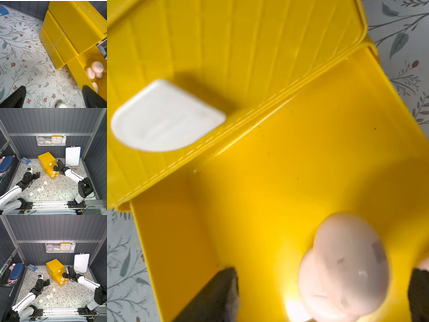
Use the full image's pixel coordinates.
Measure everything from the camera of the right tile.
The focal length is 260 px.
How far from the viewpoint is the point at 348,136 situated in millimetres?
183

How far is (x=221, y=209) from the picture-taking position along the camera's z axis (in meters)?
0.23

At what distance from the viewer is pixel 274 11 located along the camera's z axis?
0.292ft

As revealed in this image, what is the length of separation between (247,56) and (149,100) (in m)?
0.04

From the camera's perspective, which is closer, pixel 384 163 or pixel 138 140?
pixel 138 140

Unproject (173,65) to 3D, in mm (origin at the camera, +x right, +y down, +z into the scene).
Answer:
(-32, -32, 99)

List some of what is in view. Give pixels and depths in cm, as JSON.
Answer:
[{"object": "pulled-out lowest yellow plastic drawer", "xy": [268, 182], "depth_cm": 21.3}]

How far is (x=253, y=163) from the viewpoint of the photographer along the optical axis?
8.68 inches

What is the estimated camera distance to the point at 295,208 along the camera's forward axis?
20.1 cm

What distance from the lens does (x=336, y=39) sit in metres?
0.11

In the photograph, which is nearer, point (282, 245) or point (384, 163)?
point (384, 163)

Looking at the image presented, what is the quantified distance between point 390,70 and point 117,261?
1.457ft

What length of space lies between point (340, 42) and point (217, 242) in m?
0.18

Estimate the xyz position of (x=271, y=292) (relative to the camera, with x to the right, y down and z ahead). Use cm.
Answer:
(0.5, 9.2, 20.8)

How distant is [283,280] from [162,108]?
15.1cm

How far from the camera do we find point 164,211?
217mm

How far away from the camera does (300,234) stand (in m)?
0.20

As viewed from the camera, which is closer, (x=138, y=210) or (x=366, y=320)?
(x=366, y=320)
